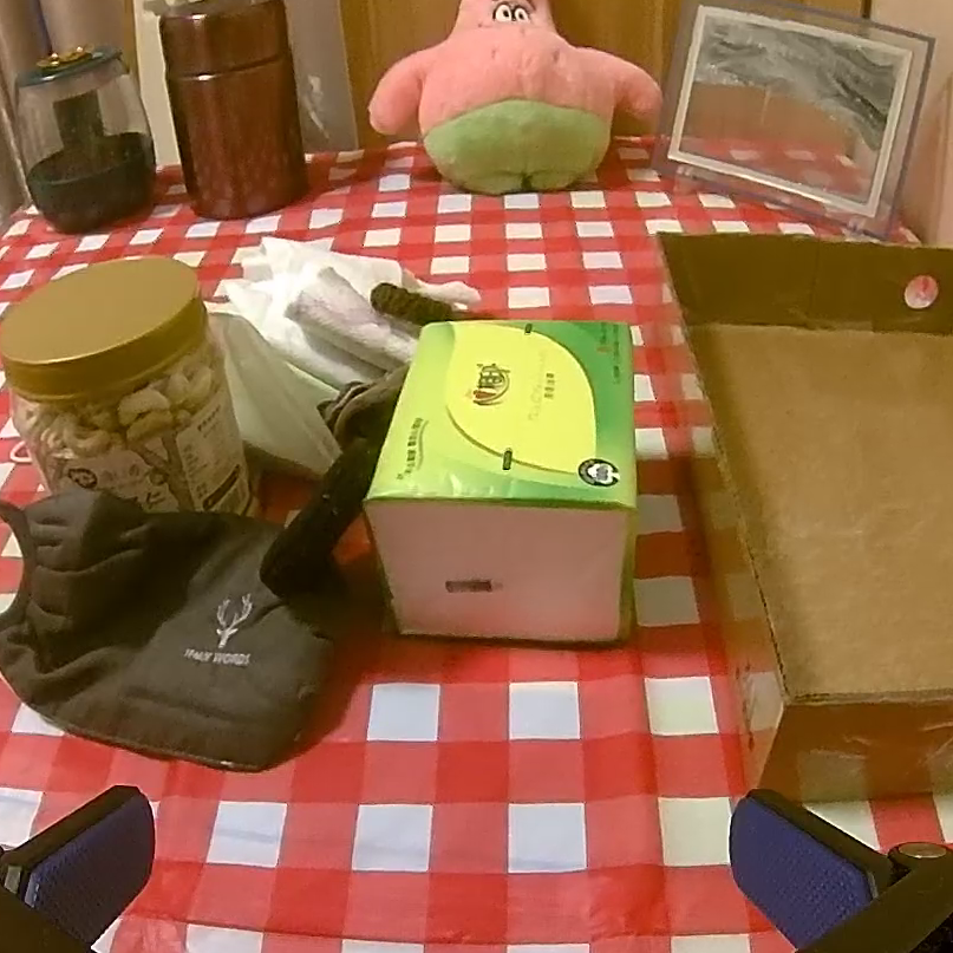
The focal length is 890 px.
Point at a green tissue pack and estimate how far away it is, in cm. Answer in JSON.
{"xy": [506, 477], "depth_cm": 30.1}
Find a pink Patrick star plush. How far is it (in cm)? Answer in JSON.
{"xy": [511, 76], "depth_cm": 59.1}
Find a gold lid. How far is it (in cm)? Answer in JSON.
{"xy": [103, 315], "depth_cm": 32.7}
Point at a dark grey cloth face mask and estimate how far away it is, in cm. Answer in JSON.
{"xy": [163, 631], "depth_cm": 35.6}
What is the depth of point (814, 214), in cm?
60.0
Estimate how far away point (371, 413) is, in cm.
39.9
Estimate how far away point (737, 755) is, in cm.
30.7
